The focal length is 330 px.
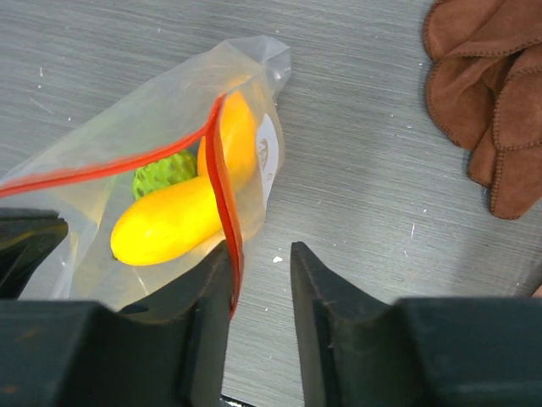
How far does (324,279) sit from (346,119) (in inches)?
11.57

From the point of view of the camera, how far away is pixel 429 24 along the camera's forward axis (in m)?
0.326

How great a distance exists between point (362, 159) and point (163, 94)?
0.770 feet

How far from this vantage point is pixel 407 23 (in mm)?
338

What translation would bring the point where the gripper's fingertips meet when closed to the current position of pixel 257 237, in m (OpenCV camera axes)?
(-0.008, 0.017, 0.236)

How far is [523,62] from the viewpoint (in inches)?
10.98

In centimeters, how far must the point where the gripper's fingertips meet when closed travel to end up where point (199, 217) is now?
13.3

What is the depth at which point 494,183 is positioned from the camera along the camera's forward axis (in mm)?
328

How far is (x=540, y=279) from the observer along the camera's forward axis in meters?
0.347

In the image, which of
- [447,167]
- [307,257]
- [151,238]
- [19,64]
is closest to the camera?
[307,257]

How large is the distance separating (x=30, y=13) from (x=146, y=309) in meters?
0.487

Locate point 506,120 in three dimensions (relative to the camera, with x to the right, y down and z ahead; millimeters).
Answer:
(220, -79, 301)

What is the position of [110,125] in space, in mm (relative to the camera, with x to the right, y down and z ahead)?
(-186, -98, 394)

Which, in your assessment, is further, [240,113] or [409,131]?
[409,131]

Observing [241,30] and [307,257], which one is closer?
[307,257]

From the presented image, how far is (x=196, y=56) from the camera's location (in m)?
0.374

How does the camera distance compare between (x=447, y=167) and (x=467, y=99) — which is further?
(x=447, y=167)

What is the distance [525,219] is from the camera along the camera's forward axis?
1.122 feet

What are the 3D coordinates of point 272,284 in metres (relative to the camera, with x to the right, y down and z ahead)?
(0.007, 0.091, 0.392)

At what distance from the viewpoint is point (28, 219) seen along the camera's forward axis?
0.546 feet

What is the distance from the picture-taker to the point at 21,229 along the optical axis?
0.501ft

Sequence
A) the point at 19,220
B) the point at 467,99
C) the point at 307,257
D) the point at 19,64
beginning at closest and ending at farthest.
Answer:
the point at 307,257 < the point at 19,220 < the point at 467,99 < the point at 19,64

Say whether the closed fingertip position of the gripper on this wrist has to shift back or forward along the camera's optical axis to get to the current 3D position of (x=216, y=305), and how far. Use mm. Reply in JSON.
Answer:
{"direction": "back", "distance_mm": 59}

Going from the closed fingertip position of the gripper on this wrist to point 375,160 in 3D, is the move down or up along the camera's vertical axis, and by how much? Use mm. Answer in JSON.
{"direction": "up", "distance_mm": 68}

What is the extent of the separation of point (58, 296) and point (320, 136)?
15.49 inches

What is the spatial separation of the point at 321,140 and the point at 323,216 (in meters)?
0.084

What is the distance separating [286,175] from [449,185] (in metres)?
0.173
